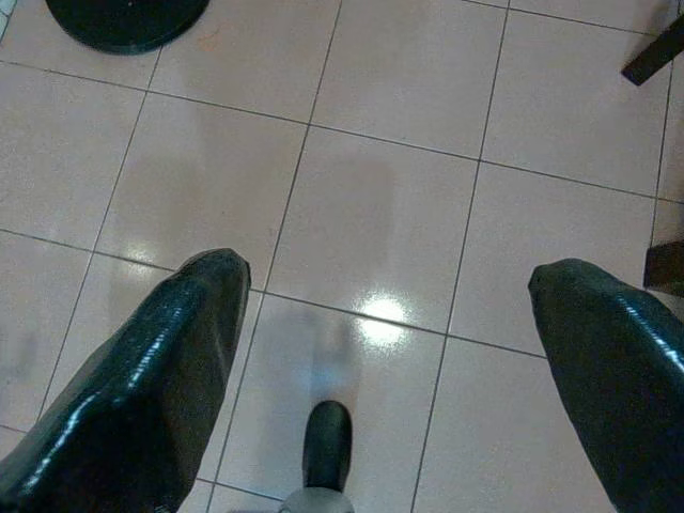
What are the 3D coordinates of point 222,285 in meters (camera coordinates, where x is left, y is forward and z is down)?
(0.023, 0.082, 0.007)

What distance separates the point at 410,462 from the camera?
61.5 centimetres

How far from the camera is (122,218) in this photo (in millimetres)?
689

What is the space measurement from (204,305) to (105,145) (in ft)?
2.51

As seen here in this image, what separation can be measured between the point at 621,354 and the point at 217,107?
74.8 cm

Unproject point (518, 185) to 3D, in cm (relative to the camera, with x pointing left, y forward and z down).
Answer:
(-28.1, 69.6, -10.6)

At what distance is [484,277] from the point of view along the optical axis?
669 mm

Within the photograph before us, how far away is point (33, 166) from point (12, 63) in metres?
0.19

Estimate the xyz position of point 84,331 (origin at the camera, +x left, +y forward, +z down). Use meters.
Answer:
(0.399, 0.654, 0.124)

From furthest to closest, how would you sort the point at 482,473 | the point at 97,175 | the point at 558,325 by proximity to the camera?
1. the point at 97,175
2. the point at 482,473
3. the point at 558,325

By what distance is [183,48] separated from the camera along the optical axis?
73.9 centimetres

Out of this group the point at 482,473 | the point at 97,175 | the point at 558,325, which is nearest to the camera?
the point at 558,325

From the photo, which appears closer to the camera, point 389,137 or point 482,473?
point 482,473

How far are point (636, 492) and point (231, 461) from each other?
0.63 meters

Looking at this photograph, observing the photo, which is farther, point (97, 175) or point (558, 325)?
point (97, 175)

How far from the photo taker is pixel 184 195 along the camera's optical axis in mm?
696

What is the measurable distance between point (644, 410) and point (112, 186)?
77.6 cm

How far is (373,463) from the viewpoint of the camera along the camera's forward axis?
2.006 ft

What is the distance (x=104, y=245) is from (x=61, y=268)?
7.4 cm

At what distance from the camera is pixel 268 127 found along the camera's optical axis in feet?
2.34

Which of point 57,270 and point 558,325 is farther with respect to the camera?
point 57,270

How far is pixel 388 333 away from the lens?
65.0 cm

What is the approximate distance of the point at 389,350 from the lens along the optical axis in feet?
2.12
